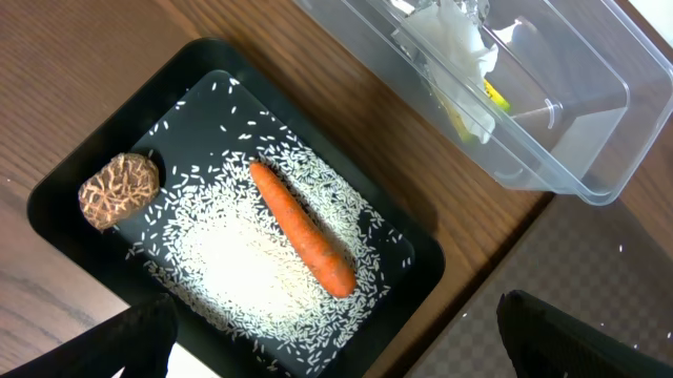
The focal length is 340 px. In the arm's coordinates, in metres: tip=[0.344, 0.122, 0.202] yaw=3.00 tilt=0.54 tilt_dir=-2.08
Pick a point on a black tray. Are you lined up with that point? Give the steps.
Black tray: at (95, 248)
Where the gripper would land: (287, 239)
Error right in the picture: about -0.149 m
Error up in the picture: about -0.008 m
Picture right, in the arm's axes = (cos(yaw), sin(yaw)) = (cos(3.00), sin(3.00)) = (-0.990, 0.141)
Picture up, in the arm's axes = (-sin(yaw), cos(yaw)) = (-0.141, -0.990)
Move = error right * picture right + error up * picture up = -0.149 * (-0.990, 0.141) + (-0.008) * (-0.141, -0.990) = (0.149, -0.013) m
New position = tip + move = (0.344, 0.122) + (0.149, -0.013) = (0.493, 0.109) m
Length of the move = sqrt(0.149^2 + (-0.013)^2) = 0.150 m
Lined up (within 0.02 m)? 0.150 >= 0.02, so no
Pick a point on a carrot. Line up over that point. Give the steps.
Carrot: at (326, 263)
Where the gripper would land: (287, 239)
Error right in the picture: about 0.031 m
Error up in the picture: about -0.019 m
Picture right, in the arm's axes = (cos(yaw), sin(yaw)) = (cos(3.00), sin(3.00)) = (-0.990, 0.141)
Picture up, in the arm's axes = (-sin(yaw), cos(yaw)) = (-0.141, -0.990)
Move = error right * picture right + error up * picture up = 0.031 * (-0.990, 0.141) + (-0.019) * (-0.141, -0.990) = (-0.028, 0.023) m
New position = tip + move = (0.344, 0.122) + (-0.028, 0.023) = (0.316, 0.145) m
Length of the move = sqrt((-0.028)^2 + 0.023^2) = 0.036 m
Lined up to begin with (within 0.02 m)? 0.036 >= 0.02, so no
